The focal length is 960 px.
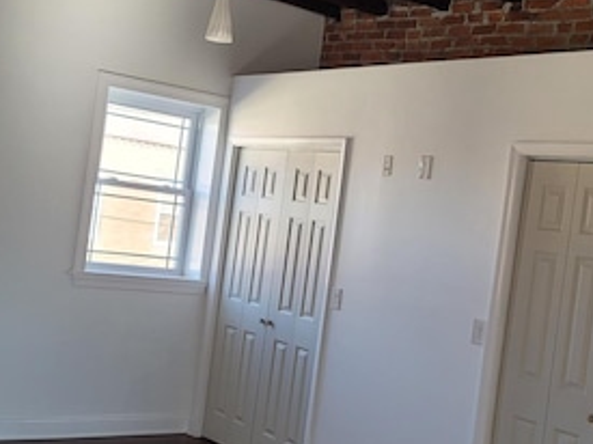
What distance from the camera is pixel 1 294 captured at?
5573 mm

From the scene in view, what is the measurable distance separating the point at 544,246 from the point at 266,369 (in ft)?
7.24

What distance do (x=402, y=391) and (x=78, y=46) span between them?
2749mm

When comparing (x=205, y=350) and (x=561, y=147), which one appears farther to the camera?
(x=205, y=350)

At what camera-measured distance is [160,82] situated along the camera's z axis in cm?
600

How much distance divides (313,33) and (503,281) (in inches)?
110

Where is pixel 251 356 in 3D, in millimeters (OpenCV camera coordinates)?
(-279, 842, 5966)

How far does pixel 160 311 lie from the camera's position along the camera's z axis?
6.16 metres

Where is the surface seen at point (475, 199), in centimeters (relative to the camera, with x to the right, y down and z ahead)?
(85, -11, 450)

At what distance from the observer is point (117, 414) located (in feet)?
19.8

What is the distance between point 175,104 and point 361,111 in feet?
4.82

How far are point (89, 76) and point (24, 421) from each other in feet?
6.81

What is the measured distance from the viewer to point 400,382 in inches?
190

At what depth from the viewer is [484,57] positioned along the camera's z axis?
16.5ft

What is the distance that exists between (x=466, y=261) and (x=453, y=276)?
4.3 inches

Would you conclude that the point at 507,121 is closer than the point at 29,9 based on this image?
Yes

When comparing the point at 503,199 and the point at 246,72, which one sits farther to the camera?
the point at 246,72

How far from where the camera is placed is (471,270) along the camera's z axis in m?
4.48

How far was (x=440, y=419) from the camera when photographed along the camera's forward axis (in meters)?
4.54

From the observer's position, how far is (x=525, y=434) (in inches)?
165

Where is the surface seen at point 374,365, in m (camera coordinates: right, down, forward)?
(0.41, 0.76, 5.00)
